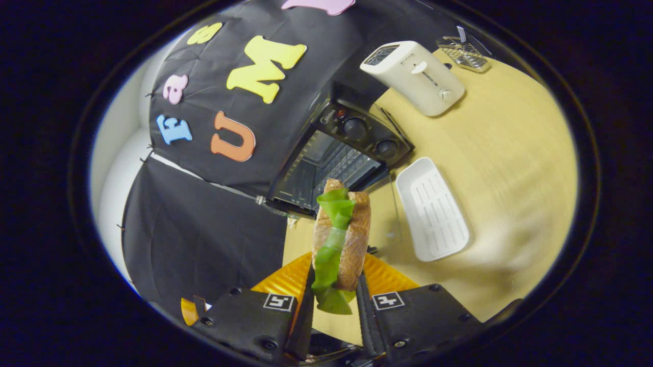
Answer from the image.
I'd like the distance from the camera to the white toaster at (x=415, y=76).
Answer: roughly 18.1 cm
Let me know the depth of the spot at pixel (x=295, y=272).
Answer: roughly 9.9 cm
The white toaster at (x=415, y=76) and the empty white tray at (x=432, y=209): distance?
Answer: roughly 24.6 cm
